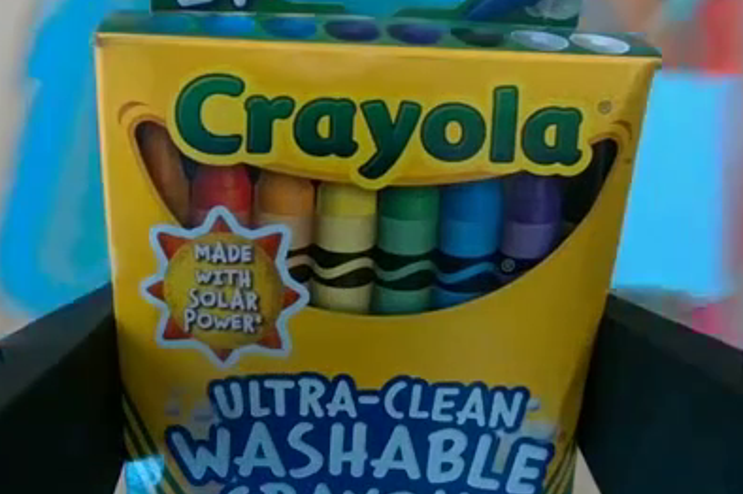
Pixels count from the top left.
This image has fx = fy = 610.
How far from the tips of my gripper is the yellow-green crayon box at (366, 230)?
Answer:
~0.038m
